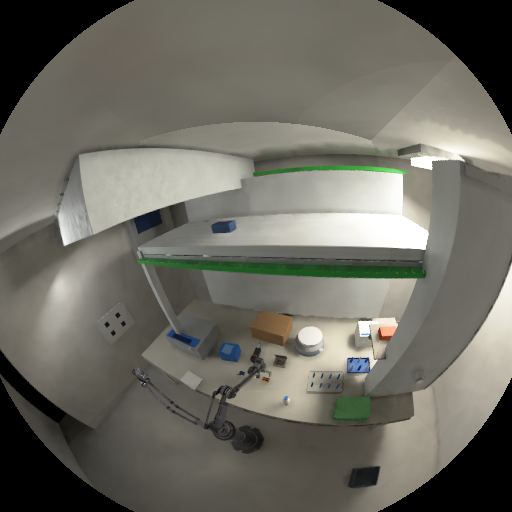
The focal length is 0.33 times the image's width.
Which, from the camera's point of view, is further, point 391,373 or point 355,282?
point 355,282

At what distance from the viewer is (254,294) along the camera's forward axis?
6.173 feet

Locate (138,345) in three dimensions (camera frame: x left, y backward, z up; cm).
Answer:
(181.6, -194.8, -138.3)

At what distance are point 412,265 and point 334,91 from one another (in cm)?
76.1

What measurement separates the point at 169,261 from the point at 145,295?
1735 millimetres

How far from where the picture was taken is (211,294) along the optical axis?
2147 mm

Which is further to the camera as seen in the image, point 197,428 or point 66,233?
point 197,428

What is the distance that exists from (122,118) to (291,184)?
3.957 feet

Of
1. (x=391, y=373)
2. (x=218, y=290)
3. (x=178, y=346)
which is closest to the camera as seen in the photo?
(x=391, y=373)

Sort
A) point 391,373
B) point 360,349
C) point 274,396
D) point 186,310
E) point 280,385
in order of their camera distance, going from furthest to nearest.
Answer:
point 186,310, point 360,349, point 280,385, point 274,396, point 391,373

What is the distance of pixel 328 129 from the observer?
0.683 metres

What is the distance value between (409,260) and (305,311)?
133.3 centimetres

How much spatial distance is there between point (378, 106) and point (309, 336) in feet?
5.486

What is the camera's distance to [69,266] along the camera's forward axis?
3.605 feet

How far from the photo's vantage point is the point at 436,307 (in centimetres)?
40.6

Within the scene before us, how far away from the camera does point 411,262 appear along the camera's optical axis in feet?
1.799

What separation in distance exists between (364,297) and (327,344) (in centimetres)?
59.5

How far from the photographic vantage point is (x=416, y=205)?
4.422 feet

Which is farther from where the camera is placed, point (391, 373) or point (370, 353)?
point (370, 353)

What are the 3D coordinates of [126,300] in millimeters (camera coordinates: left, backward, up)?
(1828, -1872, -628)

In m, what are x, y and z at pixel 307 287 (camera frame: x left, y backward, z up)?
(-0.506, -1.608, -0.309)

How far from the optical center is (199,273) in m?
3.029

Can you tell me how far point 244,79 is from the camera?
25.1cm
